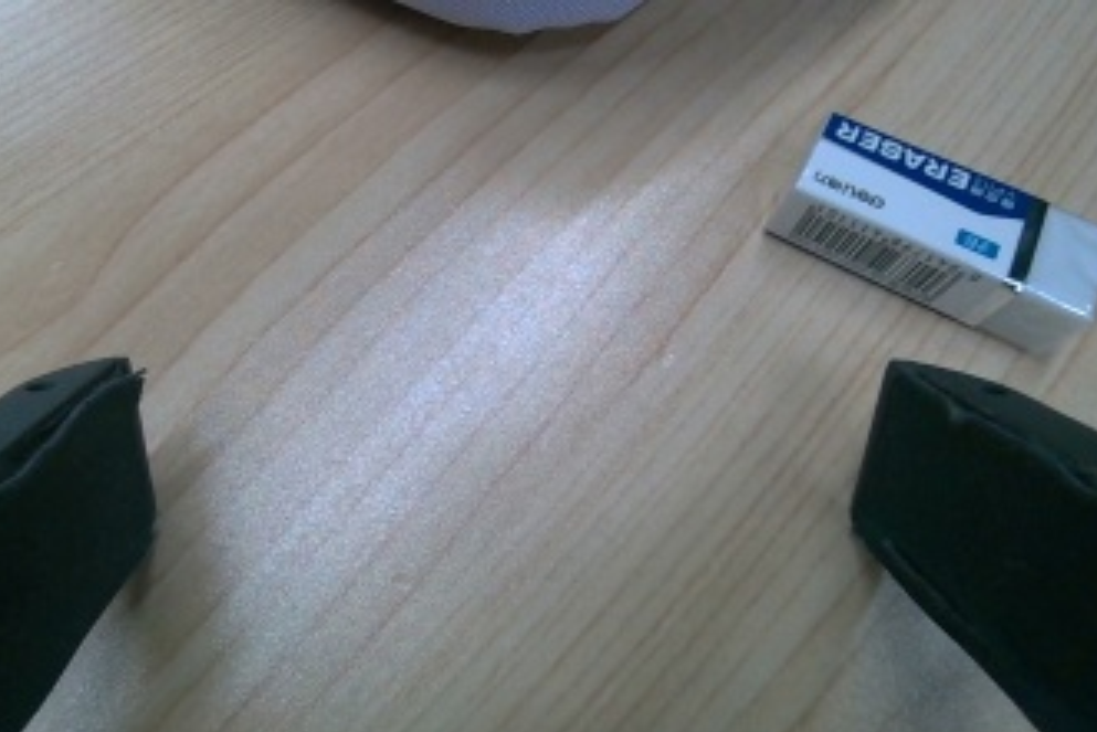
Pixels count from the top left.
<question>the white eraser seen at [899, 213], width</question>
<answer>1.9 centimeters.</answer>
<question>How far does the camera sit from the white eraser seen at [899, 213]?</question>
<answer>10.2 centimeters.</answer>
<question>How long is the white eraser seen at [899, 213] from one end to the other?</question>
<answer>4.3 centimeters.</answer>
